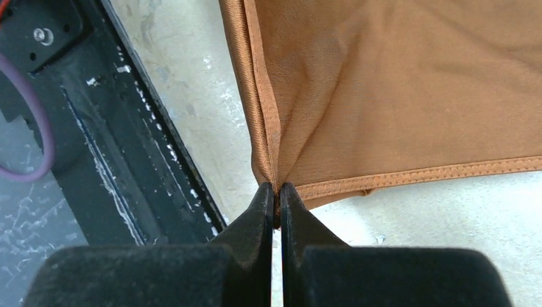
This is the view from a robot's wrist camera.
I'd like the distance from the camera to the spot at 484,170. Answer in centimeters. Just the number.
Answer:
18.6
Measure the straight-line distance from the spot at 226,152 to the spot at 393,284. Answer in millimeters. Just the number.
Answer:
212
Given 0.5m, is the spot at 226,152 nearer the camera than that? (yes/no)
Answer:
yes
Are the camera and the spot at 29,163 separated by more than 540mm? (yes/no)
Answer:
no
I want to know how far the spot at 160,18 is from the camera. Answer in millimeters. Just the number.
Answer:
241
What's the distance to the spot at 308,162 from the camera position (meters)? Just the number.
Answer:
0.201
